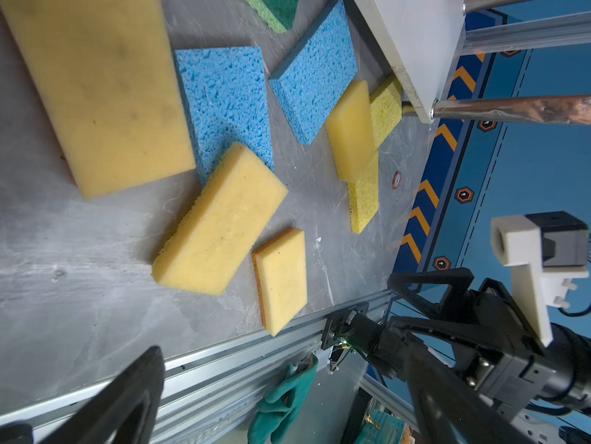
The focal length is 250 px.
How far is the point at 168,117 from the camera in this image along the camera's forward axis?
6.12 inches

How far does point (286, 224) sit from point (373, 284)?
43.2cm

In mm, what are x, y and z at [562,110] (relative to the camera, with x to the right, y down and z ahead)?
(350, -137, 339)

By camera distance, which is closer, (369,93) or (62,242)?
(62,242)

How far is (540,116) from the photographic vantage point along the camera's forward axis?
1.160ft

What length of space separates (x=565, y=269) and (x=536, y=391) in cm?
8.4

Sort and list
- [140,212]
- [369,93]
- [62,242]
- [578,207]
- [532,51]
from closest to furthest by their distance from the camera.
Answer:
[62,242] → [140,212] → [369,93] → [578,207] → [532,51]

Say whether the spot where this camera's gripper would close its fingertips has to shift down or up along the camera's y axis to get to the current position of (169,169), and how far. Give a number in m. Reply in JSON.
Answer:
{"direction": "up", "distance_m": 0.083}

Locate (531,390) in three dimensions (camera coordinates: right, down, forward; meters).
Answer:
(0.171, 0.114, 0.189)

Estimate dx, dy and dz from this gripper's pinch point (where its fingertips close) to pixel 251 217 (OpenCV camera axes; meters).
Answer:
(-0.035, -0.053, 0.123)

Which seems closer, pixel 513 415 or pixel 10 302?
pixel 10 302

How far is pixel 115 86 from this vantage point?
0.130 metres

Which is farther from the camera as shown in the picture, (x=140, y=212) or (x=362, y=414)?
(x=362, y=414)

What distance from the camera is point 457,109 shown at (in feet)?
1.328

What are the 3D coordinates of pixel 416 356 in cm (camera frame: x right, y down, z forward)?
(4.4, 4.5, 9.2)

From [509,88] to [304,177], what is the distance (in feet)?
2.462

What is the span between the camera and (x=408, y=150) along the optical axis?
0.586 meters

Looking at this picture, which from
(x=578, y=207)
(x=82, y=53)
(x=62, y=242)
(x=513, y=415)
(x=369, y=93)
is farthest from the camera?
(x=578, y=207)

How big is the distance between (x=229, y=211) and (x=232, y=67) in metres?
0.103

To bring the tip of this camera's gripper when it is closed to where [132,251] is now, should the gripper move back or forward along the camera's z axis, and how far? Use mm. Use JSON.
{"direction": "forward", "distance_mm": 86}

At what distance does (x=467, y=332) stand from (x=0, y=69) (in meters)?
0.323

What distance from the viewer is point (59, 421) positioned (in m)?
0.176

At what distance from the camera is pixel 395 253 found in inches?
29.11

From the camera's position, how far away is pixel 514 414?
201 mm

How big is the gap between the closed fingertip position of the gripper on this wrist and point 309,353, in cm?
39.9

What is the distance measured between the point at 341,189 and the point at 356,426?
779 mm

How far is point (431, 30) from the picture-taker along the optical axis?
0.335 meters
